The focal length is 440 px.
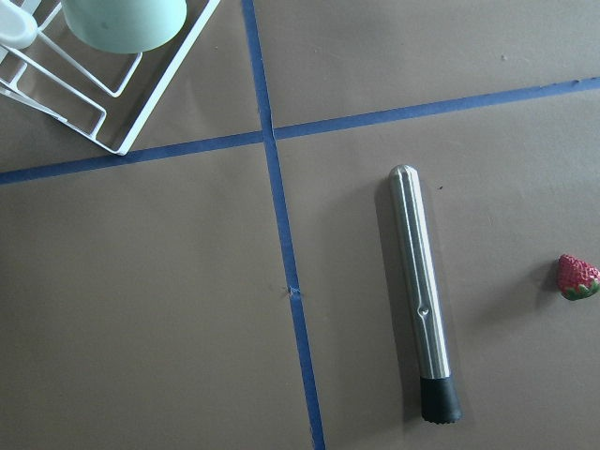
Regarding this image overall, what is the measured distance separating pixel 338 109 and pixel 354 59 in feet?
0.143

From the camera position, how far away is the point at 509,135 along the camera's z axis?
0.367 m

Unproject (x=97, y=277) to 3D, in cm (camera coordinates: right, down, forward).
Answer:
(-16.9, 4.1, 36.3)

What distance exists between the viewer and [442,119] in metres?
0.366

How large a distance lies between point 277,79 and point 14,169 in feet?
0.761

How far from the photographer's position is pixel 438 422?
346mm

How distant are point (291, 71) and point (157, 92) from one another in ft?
0.364

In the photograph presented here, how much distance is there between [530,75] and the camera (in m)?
0.367

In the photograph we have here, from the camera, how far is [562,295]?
0.354 meters

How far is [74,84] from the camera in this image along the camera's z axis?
36.0 centimetres

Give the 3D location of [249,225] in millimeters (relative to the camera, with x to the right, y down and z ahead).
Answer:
(-42, -2, 365)

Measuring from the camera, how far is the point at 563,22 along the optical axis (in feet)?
1.203

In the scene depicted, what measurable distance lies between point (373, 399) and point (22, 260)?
0.315 metres

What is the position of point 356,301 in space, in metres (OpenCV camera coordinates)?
(0.047, 0.062, 0.366)

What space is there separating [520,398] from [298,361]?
19.1 cm

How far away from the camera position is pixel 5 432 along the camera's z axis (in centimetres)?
36.2

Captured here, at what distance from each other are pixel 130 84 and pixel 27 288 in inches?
7.47

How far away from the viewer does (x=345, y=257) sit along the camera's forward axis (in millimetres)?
366
